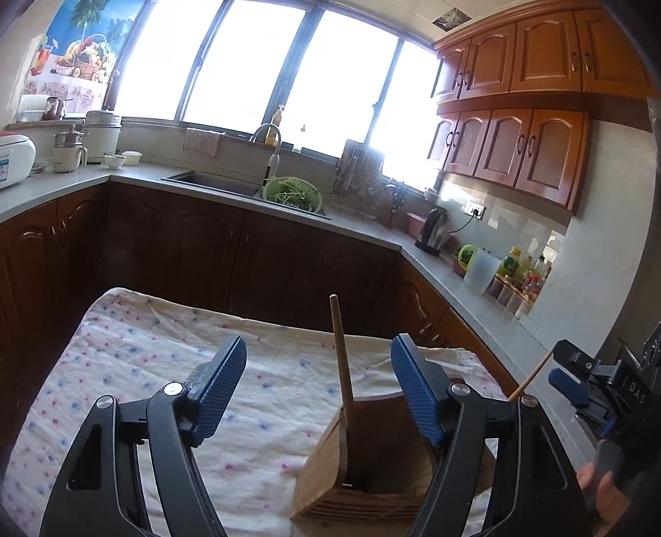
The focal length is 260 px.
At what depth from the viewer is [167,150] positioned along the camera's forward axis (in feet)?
4.106

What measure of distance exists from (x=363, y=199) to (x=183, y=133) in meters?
1.179

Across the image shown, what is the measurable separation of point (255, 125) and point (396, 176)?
104.1 centimetres

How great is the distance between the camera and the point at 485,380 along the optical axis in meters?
0.459

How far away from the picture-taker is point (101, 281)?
0.949 metres

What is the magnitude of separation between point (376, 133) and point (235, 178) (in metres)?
0.999

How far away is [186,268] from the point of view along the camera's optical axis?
3.452 feet

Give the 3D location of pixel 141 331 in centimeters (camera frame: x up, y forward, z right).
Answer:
(-9.2, 29.5, -27.3)

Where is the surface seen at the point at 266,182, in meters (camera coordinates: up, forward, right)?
(0.469, 1.333, -0.346)

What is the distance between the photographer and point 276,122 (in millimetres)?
1340

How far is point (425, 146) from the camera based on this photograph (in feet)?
5.161

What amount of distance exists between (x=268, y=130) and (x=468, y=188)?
52.34 inches

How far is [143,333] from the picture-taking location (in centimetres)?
29.5

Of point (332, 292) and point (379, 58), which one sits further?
point (379, 58)

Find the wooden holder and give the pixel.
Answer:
[366, 469]

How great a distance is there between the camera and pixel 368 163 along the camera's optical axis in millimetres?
1369

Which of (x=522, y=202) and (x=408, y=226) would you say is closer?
(x=522, y=202)

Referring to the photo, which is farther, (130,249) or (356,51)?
(356,51)
